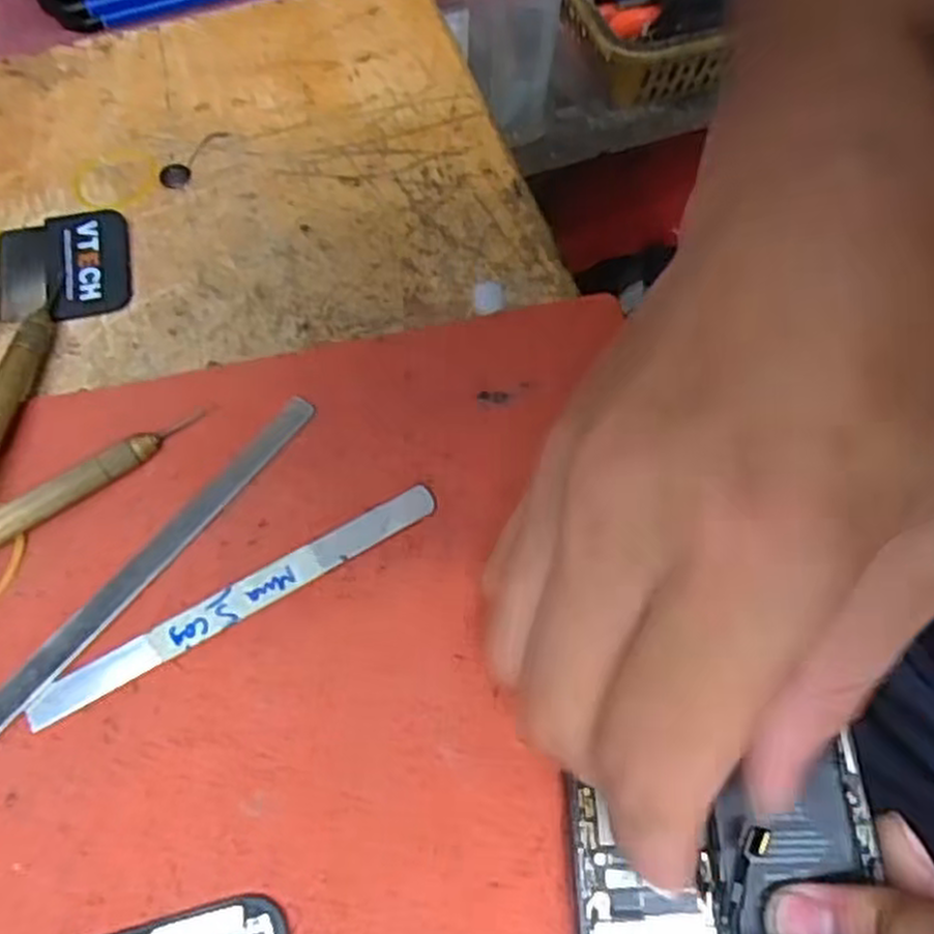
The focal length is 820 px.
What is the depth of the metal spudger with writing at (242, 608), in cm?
21.5
